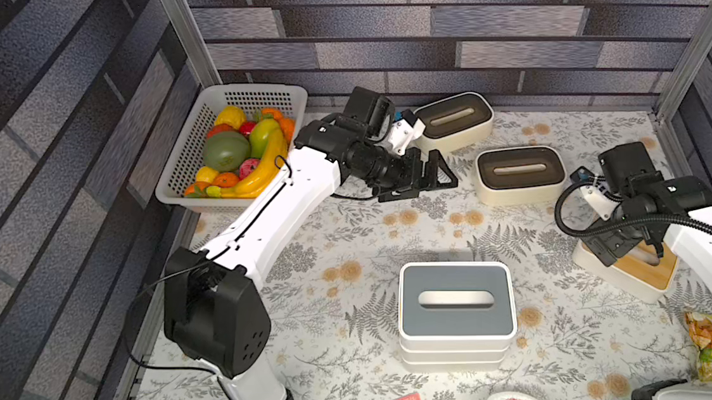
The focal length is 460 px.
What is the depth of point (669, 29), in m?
1.095
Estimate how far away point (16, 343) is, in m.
0.631
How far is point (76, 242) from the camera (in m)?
0.737
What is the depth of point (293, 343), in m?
0.856
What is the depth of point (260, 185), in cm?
98.0
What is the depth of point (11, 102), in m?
0.616
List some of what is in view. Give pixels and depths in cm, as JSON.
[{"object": "green toy mango", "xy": [227, 151], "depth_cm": 101.9}]
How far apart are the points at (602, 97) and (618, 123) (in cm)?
9.4
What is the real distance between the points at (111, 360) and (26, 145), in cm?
42.8
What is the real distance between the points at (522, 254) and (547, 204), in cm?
15.0
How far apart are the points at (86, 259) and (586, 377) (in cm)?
87.8
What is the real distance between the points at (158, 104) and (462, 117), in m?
0.683
